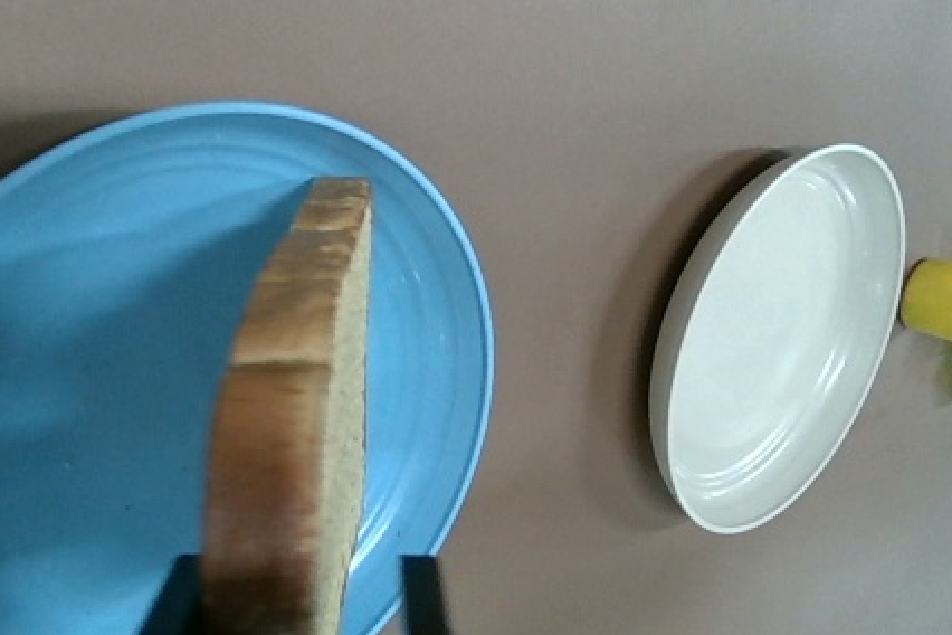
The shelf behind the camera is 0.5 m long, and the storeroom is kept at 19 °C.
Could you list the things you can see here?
I can see a slice of bread, a blue plate, a white oval-looking dish, part of a yellow object and two dark gripper tips.
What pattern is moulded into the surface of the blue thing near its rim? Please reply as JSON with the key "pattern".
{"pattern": "concentric rings"}
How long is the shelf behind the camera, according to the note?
The shelf behind the camera is 0.5 m long.
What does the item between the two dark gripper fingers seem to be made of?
Baked dough, with a brown crust
